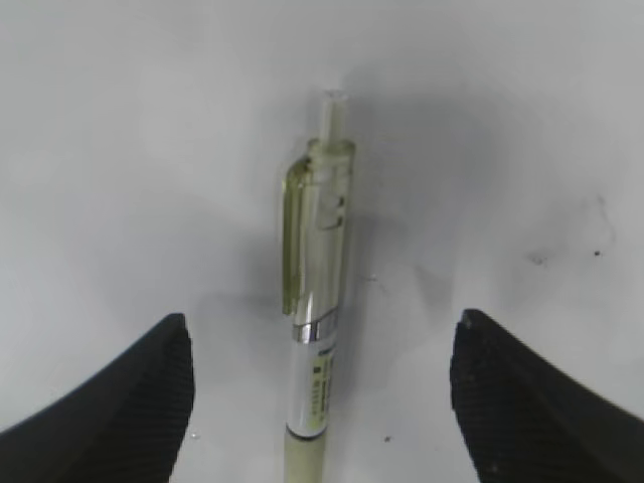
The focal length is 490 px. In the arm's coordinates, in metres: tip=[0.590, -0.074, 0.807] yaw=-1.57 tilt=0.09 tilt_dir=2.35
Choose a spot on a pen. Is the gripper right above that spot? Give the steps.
Pen: pixel (318, 178)
Spot straight below the gripper: (319, 317)
Gap right in the picture: about -0.001 m
Gap up in the picture: about 0.037 m
Picture right, in the arm's axes = (cos(yaw), sin(yaw)) = (cos(-1.57), sin(-1.57)) = (0.001, -1.000)
Picture up, in the arm's axes = (-sin(yaw), cos(yaw)) = (1.000, 0.001)
Move = gap right * picture right + gap up * picture up = -0.001 * (0.001, -1.000) + 0.037 * (1.000, 0.001) = (0.037, 0.001) m
Goal = tip + move = (0.590, -0.074) + (0.037, 0.001) = (0.627, -0.073) m
Length of the move = sqrt(0.037^2 + 0.001^2) = 0.037 m
Lined up (within 0.02 m)? 0.037 >= 0.02, so no
